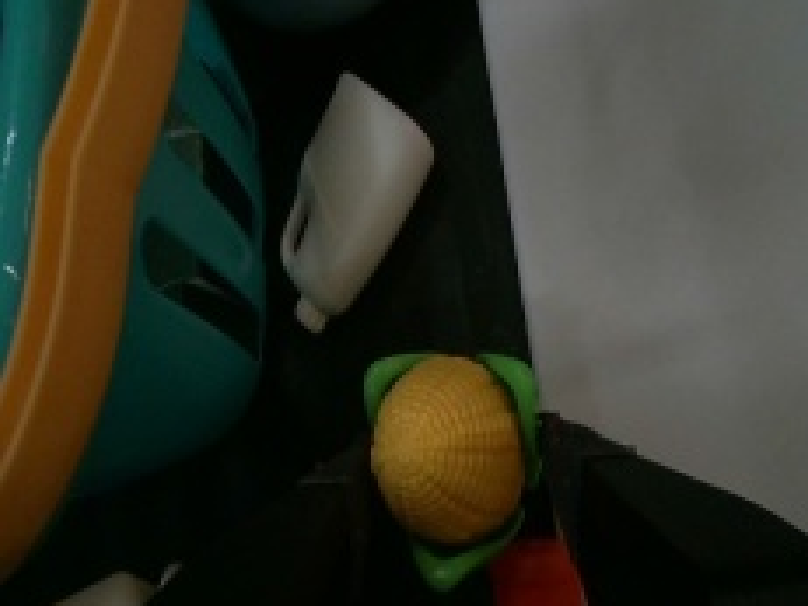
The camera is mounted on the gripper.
How wide should I open the fingers to get around the white bottle @ (365, 166) in centimetres? Digits only.

4.0

So how far away from us is the white cutting board in this picture in centimetres? Digits only.

18.6

How far back from the lens is the white bottle @ (365, 166) in centimetres? Digits only.

19.2

